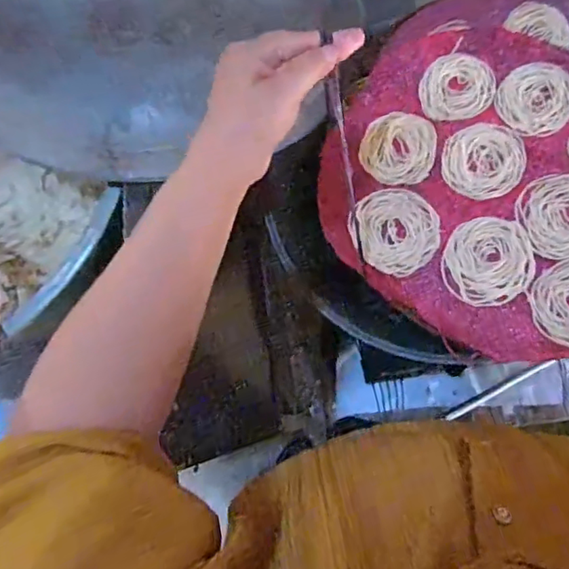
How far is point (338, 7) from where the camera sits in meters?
0.537

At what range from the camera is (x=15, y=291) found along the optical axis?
67.6 cm

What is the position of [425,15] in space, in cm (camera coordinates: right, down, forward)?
(15.0, -28.8, 51.8)

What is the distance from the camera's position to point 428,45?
51.6 cm

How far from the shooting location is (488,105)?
48.4 centimetres

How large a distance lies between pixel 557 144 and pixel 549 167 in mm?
24

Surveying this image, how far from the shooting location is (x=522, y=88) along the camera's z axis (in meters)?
0.472

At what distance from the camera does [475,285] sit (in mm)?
465

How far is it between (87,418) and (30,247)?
38.1 centimetres

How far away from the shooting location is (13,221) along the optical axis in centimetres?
67.1

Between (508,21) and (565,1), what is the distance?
66 mm

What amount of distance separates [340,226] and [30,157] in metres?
0.278

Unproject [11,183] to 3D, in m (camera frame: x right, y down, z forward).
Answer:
(-0.306, -0.127, 0.687)

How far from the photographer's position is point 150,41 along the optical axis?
1.613 feet

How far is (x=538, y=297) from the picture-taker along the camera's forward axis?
0.448 m

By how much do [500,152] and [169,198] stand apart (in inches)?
12.35

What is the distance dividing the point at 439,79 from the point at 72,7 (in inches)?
13.61

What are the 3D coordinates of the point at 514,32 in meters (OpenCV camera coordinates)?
(0.237, -0.260, 0.488)
